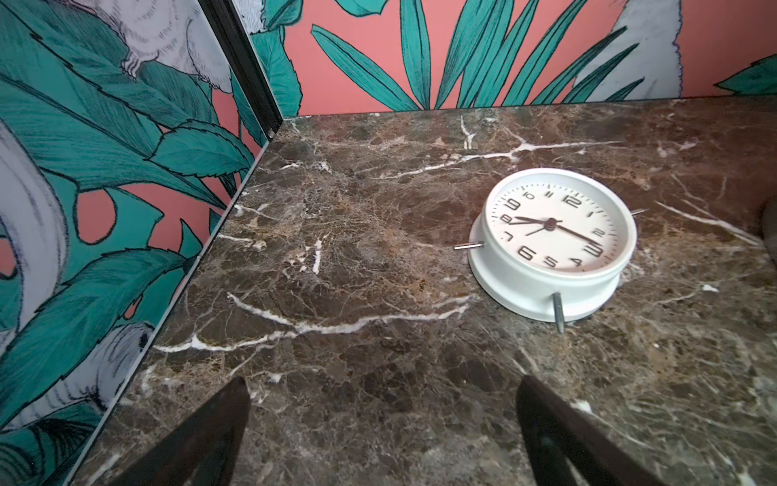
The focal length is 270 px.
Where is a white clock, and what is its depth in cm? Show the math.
Location: (554, 228)
Edges: (515, 312), (585, 176)
Span in the image = sqrt((585 - 515)**2 + (312 - 176)**2) = 153 px
Physical span ~ 11.7 cm
Distance from the camera = focal length * physical span / span in the image = 270 * 11.7 / 153 = 20.6 cm
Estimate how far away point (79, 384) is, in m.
0.244
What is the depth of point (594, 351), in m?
0.198
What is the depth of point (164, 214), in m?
0.316
